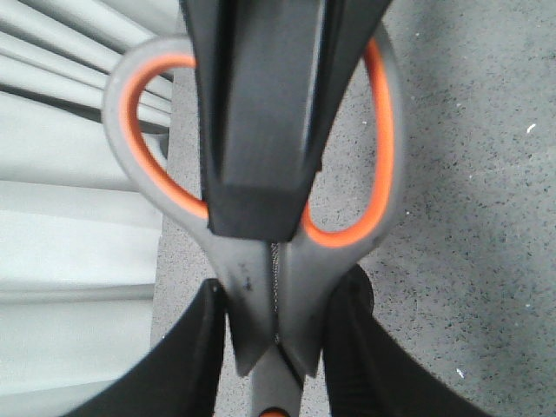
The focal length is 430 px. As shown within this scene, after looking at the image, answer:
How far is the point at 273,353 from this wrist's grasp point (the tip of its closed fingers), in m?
0.01

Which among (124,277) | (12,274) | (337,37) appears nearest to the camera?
(337,37)

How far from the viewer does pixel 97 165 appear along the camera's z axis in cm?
58.5

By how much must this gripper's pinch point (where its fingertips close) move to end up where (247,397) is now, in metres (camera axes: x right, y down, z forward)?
(-0.032, 0.179, 0.327)

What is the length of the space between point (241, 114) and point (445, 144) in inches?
12.98

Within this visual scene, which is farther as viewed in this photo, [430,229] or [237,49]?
[430,229]

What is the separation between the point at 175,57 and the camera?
0.10m

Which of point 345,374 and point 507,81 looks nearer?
point 345,374

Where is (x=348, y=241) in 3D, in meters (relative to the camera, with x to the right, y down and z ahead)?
(0.018, 0.013, 0.107)

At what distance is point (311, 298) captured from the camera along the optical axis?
110mm

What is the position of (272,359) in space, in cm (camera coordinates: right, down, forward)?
(-0.2, 4.6, 11.8)

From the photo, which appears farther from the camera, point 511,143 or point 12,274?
point 12,274

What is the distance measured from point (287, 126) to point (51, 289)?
502 millimetres

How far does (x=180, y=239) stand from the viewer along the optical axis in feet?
1.86

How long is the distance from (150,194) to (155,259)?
51.4cm

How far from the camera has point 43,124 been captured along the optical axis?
0.53 meters

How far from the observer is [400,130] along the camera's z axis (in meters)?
0.10

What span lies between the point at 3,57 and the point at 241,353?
0.51 metres

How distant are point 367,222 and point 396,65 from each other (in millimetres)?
38

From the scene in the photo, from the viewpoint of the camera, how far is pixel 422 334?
35.1 centimetres

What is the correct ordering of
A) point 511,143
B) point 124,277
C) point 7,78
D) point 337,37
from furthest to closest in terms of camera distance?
point 124,277, point 7,78, point 511,143, point 337,37

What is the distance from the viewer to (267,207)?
0.10 meters

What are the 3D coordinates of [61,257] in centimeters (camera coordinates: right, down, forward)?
(-24.6, 7.5, 48.9)

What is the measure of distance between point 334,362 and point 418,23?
0.41 metres

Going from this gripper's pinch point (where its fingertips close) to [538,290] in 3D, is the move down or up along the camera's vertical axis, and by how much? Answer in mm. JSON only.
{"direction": "down", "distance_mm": 38}

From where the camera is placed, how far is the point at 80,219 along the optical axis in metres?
0.50

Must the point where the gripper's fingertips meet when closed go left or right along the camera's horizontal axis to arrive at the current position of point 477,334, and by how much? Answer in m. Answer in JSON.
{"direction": "right", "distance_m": 0.150}
